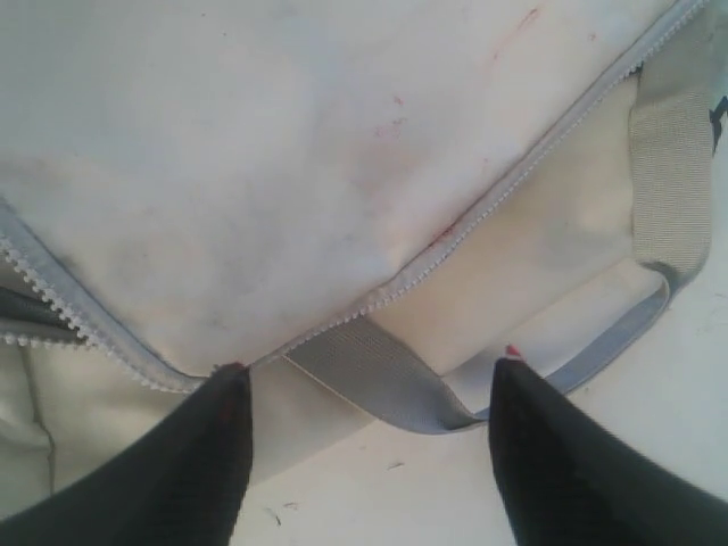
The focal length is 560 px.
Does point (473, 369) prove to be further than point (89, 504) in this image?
Yes

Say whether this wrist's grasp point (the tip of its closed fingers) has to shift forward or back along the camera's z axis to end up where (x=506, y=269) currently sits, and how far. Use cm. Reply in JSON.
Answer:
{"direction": "forward", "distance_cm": 15.2}

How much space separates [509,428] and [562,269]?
0.186m

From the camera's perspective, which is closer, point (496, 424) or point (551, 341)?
point (496, 424)

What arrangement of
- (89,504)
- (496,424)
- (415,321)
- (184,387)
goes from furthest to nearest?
(415,321) > (184,387) > (496,424) > (89,504)

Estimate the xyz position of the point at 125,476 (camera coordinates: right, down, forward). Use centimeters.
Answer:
(-3.1, 3.0, 7.5)

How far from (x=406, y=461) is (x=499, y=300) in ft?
0.291

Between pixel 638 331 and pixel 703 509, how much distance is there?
250mm

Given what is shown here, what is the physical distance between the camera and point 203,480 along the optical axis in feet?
0.283

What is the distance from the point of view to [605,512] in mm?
70

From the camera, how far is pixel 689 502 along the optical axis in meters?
0.069

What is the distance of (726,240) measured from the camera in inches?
12.82

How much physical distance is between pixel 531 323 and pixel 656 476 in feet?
0.717

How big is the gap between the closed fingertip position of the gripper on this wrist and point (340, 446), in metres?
0.156

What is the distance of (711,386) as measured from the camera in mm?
309

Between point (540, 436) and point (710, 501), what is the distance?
0.087 feet

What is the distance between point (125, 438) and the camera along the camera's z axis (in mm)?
213

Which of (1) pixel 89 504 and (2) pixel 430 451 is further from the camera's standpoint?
(2) pixel 430 451

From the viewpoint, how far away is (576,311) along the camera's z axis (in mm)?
295

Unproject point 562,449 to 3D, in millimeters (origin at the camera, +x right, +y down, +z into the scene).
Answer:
(30, 30, 84)

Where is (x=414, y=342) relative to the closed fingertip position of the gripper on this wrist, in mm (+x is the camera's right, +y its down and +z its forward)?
(23, 12, 141)

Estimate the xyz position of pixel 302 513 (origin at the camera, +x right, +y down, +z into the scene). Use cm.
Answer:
(-2.7, 12.0, 25.4)

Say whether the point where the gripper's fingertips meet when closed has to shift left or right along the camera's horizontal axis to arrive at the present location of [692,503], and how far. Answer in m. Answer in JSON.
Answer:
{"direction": "right", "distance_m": 0.038}

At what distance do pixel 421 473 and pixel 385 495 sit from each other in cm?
2.0

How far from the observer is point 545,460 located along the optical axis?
9.1cm

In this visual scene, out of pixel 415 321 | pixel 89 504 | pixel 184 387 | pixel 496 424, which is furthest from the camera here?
pixel 415 321

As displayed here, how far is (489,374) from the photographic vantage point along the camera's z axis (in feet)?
0.910
